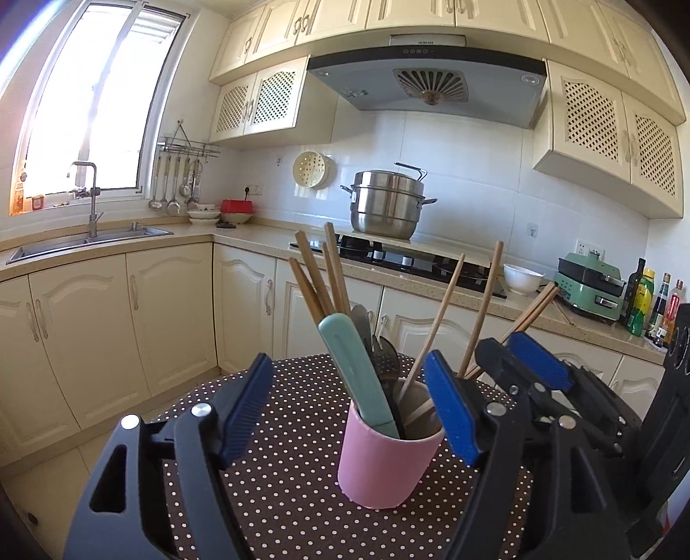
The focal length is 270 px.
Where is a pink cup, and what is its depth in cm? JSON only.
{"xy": [379, 469], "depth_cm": 16.8}
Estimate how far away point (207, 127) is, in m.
1.323
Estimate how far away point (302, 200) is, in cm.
152.0
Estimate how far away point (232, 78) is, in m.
1.169
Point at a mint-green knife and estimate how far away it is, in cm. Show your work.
Position in the image: (339, 333)
Endpoints: (345, 385), (375, 371)
Span in pixels = sqrt((375 - 345)^2 + (385 - 371)^2) = 33 px
Actual span: about 2.2 cm
Depth = focal length * actual span / span in pixels = 270 * 2.2 / 33 = 18.0 cm
